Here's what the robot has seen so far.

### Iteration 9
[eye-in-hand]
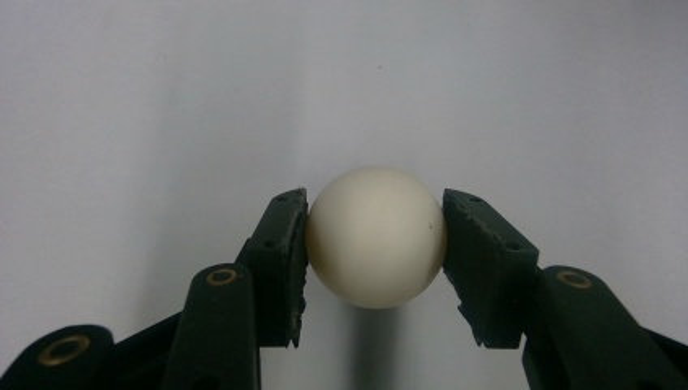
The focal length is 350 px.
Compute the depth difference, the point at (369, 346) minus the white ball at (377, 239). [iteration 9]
about 58 mm

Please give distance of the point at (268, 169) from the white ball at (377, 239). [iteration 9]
about 91 mm


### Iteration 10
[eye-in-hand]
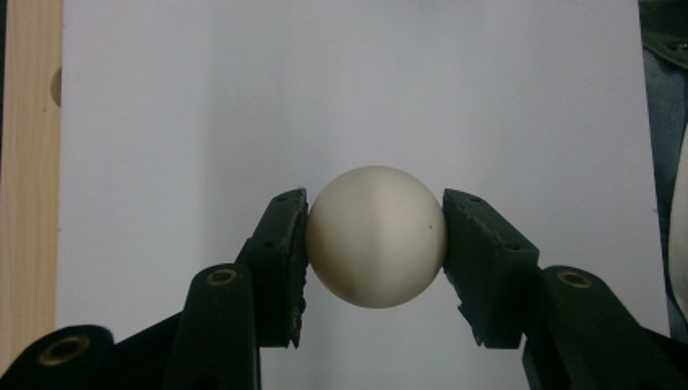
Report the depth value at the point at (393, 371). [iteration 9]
about 132 mm


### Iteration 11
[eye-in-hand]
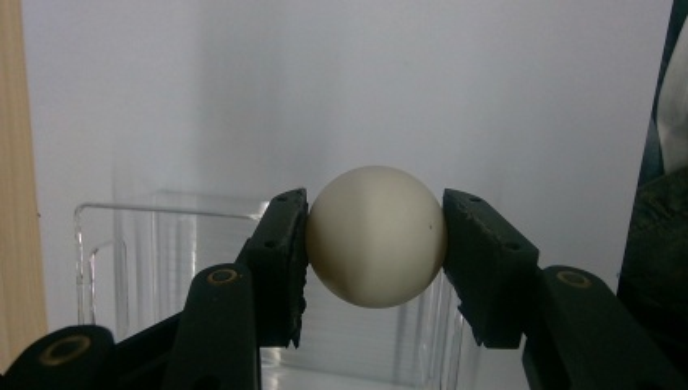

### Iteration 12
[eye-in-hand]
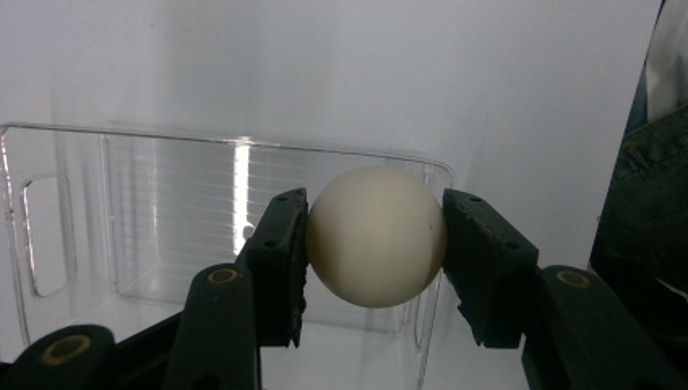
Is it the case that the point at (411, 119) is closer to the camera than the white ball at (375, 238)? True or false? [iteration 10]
false

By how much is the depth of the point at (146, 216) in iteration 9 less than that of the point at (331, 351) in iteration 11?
153 mm

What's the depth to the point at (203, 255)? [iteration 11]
about 316 mm

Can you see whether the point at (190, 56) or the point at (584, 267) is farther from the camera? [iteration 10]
the point at (190, 56)

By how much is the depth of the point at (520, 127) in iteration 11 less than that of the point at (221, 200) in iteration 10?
52 mm

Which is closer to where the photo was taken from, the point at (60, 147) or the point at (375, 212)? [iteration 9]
the point at (375, 212)

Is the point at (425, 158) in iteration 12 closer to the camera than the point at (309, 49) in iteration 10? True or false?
true

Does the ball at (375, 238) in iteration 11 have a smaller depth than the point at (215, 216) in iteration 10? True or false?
true

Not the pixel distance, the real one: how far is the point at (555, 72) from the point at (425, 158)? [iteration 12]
about 103 mm

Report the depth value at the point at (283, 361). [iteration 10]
about 291 mm

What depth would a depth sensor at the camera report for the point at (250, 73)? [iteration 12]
about 257 mm

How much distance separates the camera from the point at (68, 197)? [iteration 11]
about 334 mm

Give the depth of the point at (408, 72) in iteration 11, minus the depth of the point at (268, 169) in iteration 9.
110 mm

